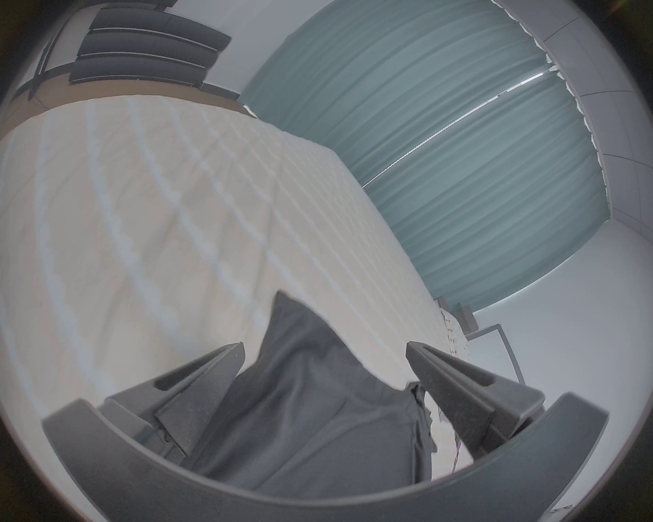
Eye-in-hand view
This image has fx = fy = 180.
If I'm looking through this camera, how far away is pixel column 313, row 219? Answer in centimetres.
roughly 39.1 cm
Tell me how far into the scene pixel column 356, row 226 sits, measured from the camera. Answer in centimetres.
roughly 59.6 cm
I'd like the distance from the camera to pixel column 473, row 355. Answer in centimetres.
roughly 111.3 cm
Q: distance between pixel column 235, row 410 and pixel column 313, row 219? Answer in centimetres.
roughly 36.0 cm
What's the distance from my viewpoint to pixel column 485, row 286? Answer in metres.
roughly 1.353 m
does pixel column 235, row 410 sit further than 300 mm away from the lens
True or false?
false
